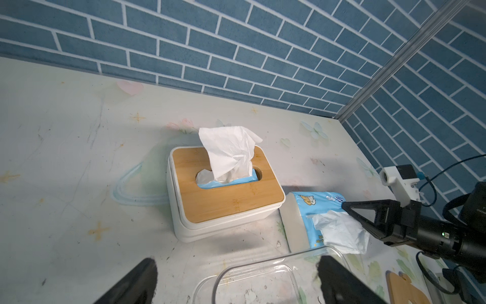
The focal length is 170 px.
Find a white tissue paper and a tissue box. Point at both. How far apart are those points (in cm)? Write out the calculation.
White tissue paper: at (228, 143), depth ~ 21.7 cm
Tissue box: at (208, 211), depth ~ 22.6 cm
Offset across the image ~ 8.8 cm
Depth offset = 22.6 - 21.7 = 0.9 cm
Straight-line distance = sqrt(offset across the image**2 + depth offset**2) = sqrt(8.8**2 + 0.9**2) = 8.8 cm
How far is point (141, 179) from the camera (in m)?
0.29
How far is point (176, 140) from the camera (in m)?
0.36
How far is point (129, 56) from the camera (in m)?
0.40
